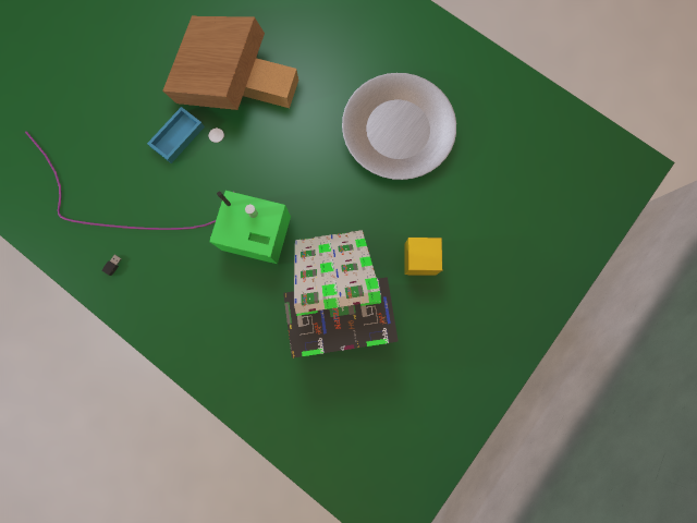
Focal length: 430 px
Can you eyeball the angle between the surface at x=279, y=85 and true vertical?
90°.
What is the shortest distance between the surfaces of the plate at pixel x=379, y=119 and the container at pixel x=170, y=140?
22.4 cm.
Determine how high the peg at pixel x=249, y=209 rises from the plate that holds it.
2.2 cm.
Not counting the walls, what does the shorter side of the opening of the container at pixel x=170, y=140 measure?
3.4 cm.
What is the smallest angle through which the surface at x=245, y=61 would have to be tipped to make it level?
72°.
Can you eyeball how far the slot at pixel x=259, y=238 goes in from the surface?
1.0 cm.
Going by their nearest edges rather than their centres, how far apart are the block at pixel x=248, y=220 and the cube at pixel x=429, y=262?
18.3 cm.
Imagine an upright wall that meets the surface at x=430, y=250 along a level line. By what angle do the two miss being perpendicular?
0°.
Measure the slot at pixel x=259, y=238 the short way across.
1.1 cm.
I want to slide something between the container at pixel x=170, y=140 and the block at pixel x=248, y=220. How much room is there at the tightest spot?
12.5 cm.
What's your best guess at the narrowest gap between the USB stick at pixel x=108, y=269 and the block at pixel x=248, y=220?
15.2 cm.
